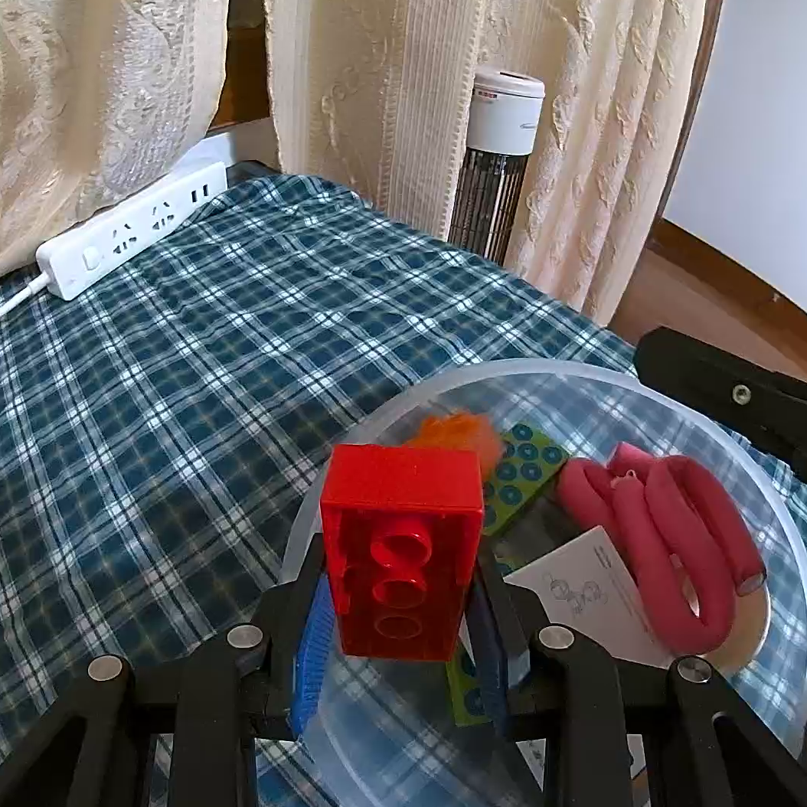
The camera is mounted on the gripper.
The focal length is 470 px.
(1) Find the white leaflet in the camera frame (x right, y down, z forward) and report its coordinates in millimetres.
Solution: (64, 56, 141)
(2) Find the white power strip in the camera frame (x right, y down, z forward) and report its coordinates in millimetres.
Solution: (-213, -152, 315)
